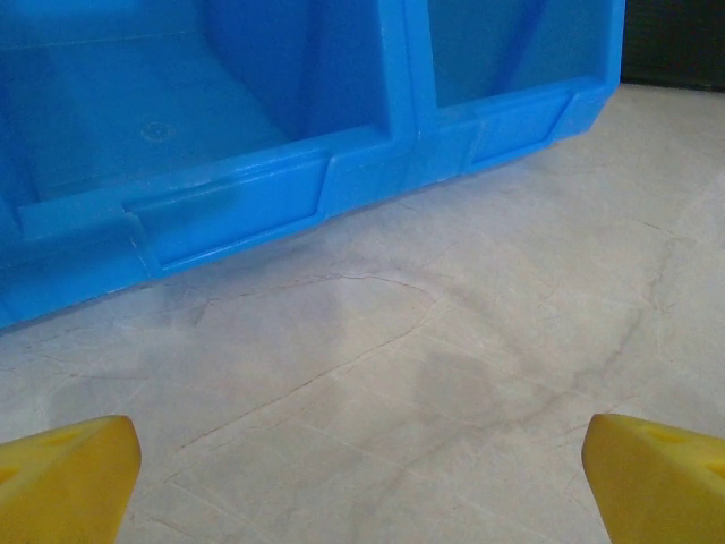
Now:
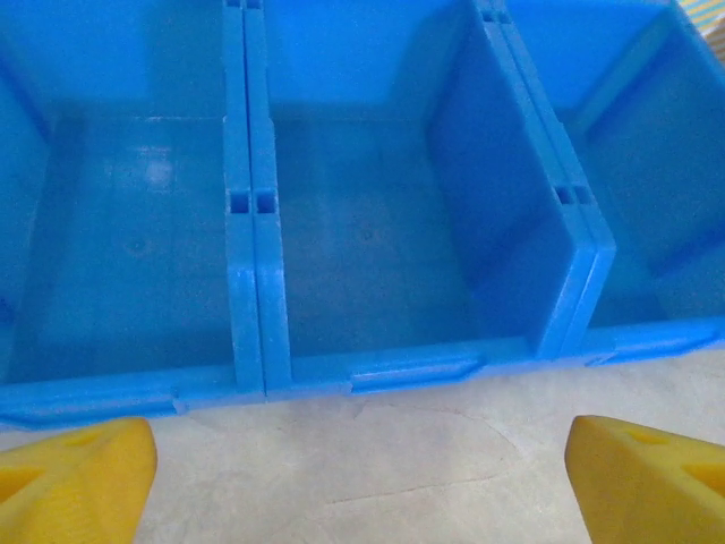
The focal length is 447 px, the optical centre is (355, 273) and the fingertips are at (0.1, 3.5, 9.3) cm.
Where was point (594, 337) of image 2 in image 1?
[452, 112]
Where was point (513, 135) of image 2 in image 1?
out of view
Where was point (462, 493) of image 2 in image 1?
[379, 362]
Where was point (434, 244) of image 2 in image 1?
[248, 125]
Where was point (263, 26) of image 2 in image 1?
out of view
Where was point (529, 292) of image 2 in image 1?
[355, 69]
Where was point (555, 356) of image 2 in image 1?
[417, 133]
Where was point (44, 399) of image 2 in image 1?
out of view
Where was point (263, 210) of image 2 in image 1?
out of view
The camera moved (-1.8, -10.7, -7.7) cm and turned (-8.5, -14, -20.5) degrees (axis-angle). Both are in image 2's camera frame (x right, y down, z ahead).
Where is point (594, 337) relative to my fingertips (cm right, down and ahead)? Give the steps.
Same point in image 1: (452, 112)
Lens distortion: small
Corrected for the turn = (452, 112) rotated by (8.5, 14, 20.5) degrees = (659, 86)
Parallax in y = 86 - 337 = -251 px
Pixels from centre = 86 - 273 = -187 px
Depth = (focal length * move down - pixels from centre * move ahead) / parallax = (447 * (-10.7) - (-187) * (-7.7)) / (-251) = (-4782.9 - 1439.9) / (-251) = -6222.8 / (-251) = 24.8 cm
Right of the camera = (x - centre x) * depth / focal length = (594 - 355) * 24.8 / 447 = 13.3 cm
Down from the camera = (y - centre y) * depth / focal length = (337 - 273) * 24.8 / 447 = 3.6 cm
Offset = (right, down, depth) - fingertips = (13.3, 3.6, 24.8) - (0.1, 3.5, 9.3) = (13.2, 0.1, 15.5) cm
Is that point where the fingertips would close? no
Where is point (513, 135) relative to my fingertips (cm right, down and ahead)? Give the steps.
Same point in image 1: out of view, so can't triangulate
Estimated depth ≈ 24.2 cm
Right of the camera = (x - centre x) * depth / focal length = (513 - 355) * 24.2 / 447 = 8.6 cm
Down from the camera = (y - centre y) * depth / focal length = (135 - 273) * 24.2 / 447 = -7.5 cm
Offset = (right, down, depth) - fingertips = (8.6, -7.5, 24.2) - (0.1, 3.5, 9.3) = (8.5, -11.0, 14.9) cm
Is that point where the fingertips would close? no
